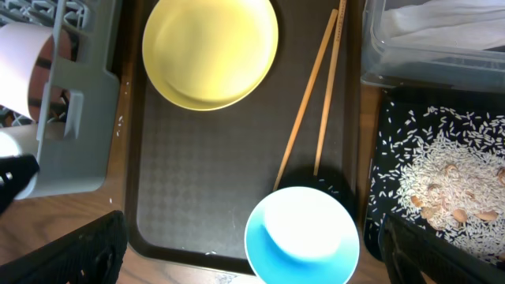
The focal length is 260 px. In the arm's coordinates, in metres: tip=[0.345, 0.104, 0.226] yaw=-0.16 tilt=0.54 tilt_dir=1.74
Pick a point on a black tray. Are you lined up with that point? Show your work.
Black tray: pixel (206, 156)
Spot straight below the gripper: (283, 187)
Gap right in the picture ≈ -0.106 m
Gap up in the picture ≈ 0.034 m
Picture right, in the arm's axes = (cos(yaw), sin(yaw)) = (cos(-0.16), sin(-0.16)) = (0.987, -0.159)
Picture up, in the arm's axes = (-sin(yaw), cos(yaw)) = (0.159, 0.987)
Move = gap right × picture right + gap up × picture up = -0.106 × (0.987, -0.159) + 0.034 × (0.159, 0.987) = (-0.099, 0.050) m
New position = tip + move = (0.345, 0.104) + (-0.099, 0.050) = (0.246, 0.154) m
Distance to move = √((-0.099)² + 0.050²) = 0.111 m
Lined up (within 0.02 m)? 0.111 ≥ 0.02, so no
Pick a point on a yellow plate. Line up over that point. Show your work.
Yellow plate: pixel (209, 44)
Spot straight below the gripper: (283, 187)
Gap right in the picture ≈ -0.102 m
Gap up in the picture ≈ 0.186 m
Picture right, in the arm's axes = (cos(yaw), sin(yaw)) = (cos(-0.16), sin(-0.16)) = (0.987, -0.159)
Picture up, in the arm's axes = (-sin(yaw), cos(yaw)) = (0.159, 0.987)
Move = gap right × picture right + gap up × picture up = -0.102 × (0.987, -0.159) + 0.186 × (0.159, 0.987) = (-0.071, 0.200) m
New position = tip + move = (0.345, 0.104) + (-0.071, 0.200) = (0.274, 0.304) m
Distance to move = √((-0.071)² + 0.200²) = 0.212 m
Lined up before moving (within 0.02 m)? 0.212 ≥ 0.02, so no
